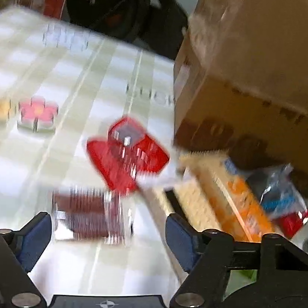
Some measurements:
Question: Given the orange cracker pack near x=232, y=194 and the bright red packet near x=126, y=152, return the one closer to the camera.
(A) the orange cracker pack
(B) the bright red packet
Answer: A

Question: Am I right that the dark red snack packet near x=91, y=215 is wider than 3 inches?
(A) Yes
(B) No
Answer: B

